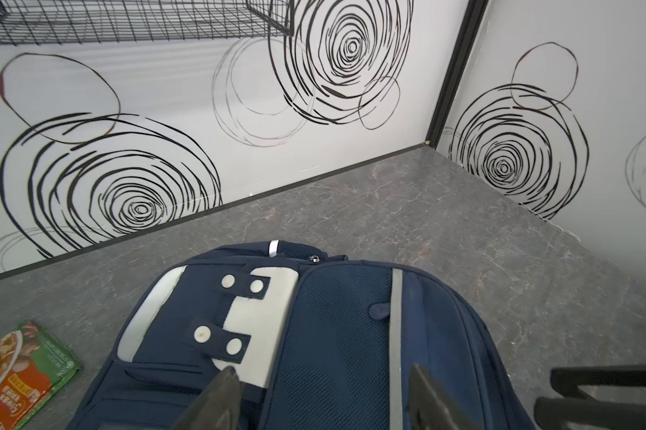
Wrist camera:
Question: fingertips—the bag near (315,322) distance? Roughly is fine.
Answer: 0.16 meters from the fingertips.

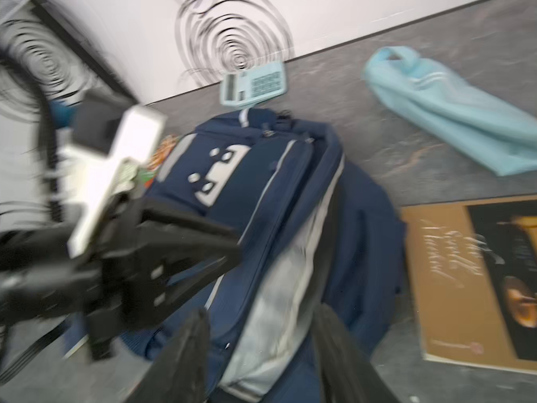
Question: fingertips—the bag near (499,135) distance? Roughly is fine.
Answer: 0.34 meters from the fingertips.

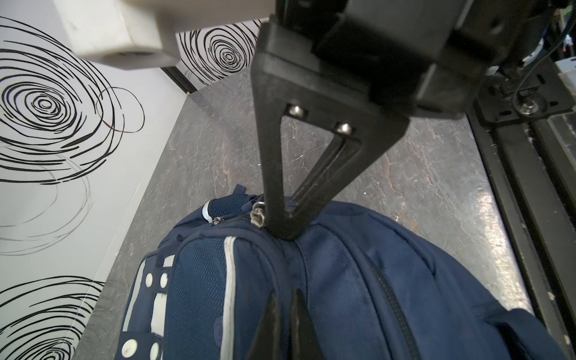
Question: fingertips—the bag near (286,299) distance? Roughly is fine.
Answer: 0.01 meters from the fingertips.

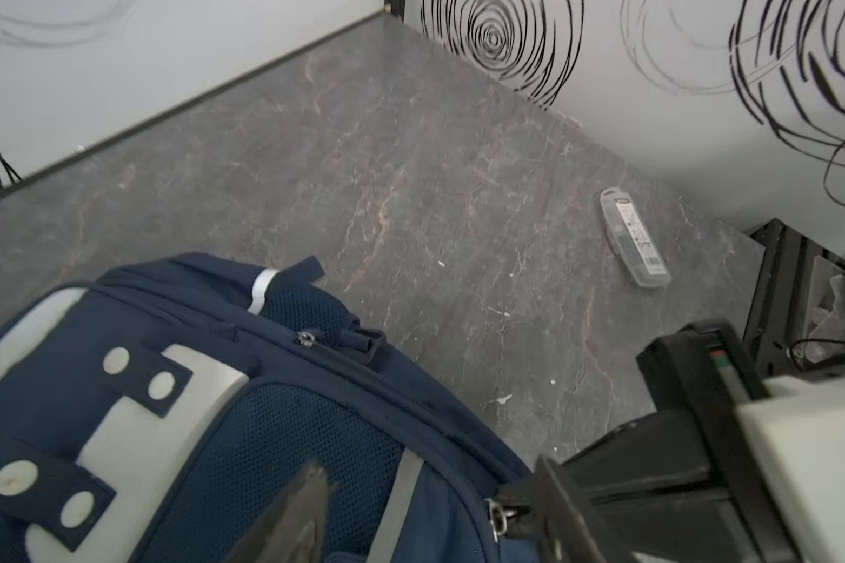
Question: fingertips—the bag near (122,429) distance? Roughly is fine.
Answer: 0.20 meters from the fingertips.

